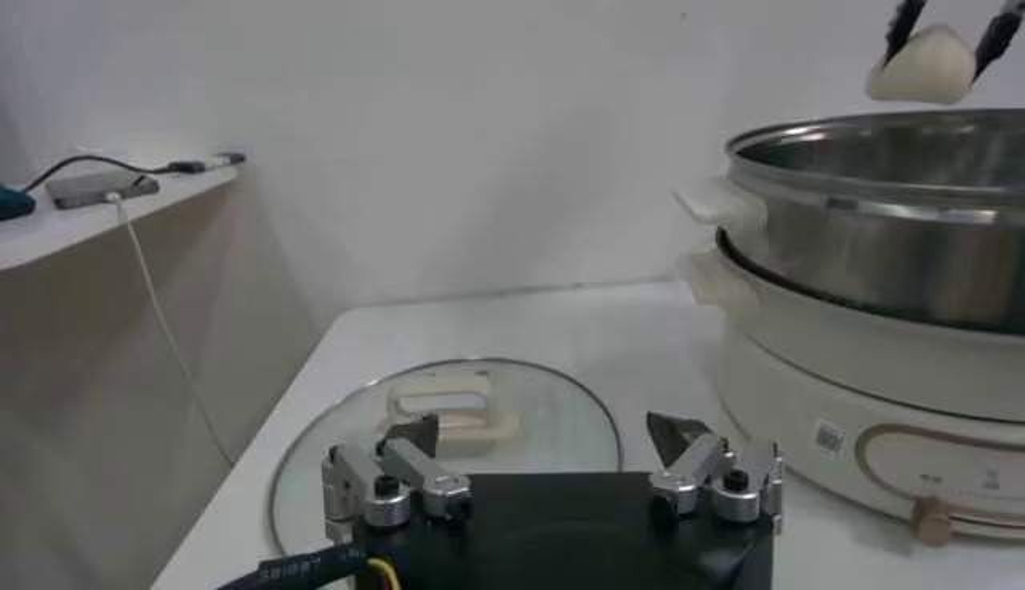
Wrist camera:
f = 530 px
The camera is 29.7 cm above the table.
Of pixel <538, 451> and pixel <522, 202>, pixel <522, 202> is higher.
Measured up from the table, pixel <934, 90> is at 24.6 cm.
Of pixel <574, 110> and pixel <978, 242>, pixel <978, 242> is lower.
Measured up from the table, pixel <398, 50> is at 31.7 cm.
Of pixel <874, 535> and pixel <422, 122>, pixel <422, 122> is higher.
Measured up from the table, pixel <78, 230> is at 20.2 cm.
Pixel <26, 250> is 20.1 cm above the table.
